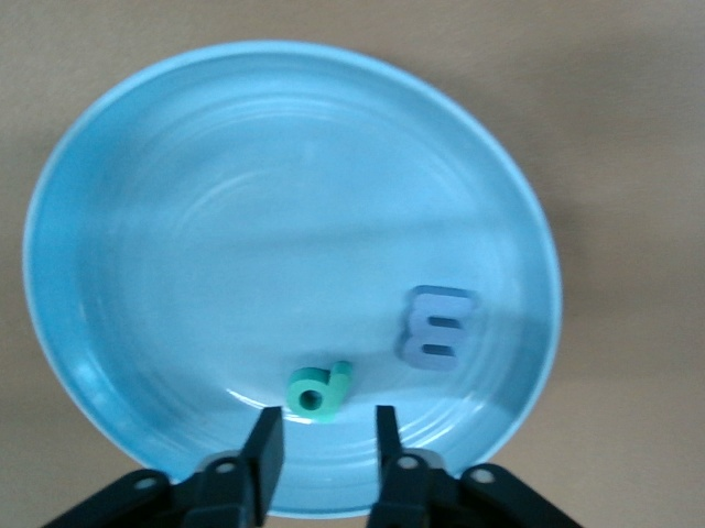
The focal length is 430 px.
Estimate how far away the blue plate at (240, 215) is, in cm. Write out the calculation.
Physical size: about 18.9 cm
Opposite edges: (37, 189), (551, 362)
Size in the image = sqrt((551 - 37)^2 + (362 - 189)^2) = 542 px
Depth = focal length * physical size / size in the image = 430 * 18.9 / 542 = 15.0 cm
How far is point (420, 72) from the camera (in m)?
0.144
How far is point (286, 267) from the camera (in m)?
0.170
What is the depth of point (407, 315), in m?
0.177
